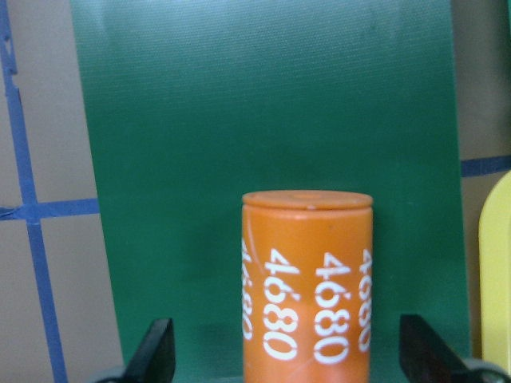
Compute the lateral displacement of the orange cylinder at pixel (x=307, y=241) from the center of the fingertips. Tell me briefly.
Close to 0.2 in to the right.

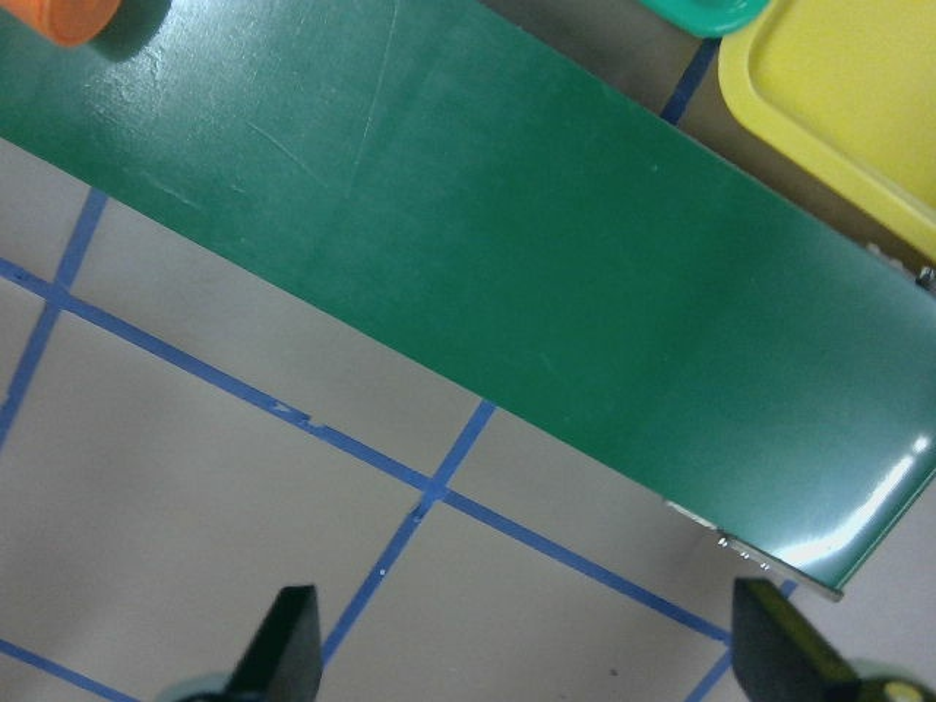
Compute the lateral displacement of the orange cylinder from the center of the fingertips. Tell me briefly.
Close to 6.7 in to the left.

